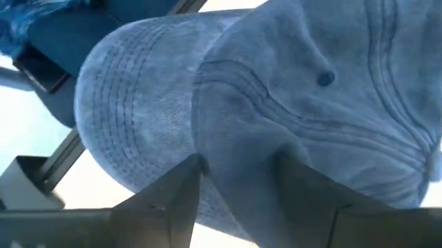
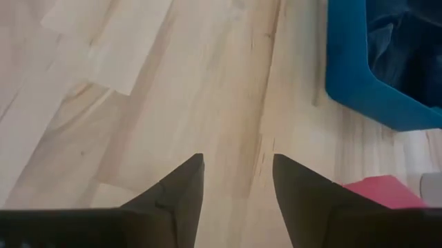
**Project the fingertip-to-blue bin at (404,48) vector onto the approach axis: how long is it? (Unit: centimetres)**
23.9 centimetres

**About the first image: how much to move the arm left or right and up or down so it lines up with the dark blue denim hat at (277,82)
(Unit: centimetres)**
Right by 1.5 centimetres; up by 3.8 centimetres

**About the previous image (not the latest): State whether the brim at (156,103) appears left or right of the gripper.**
Left

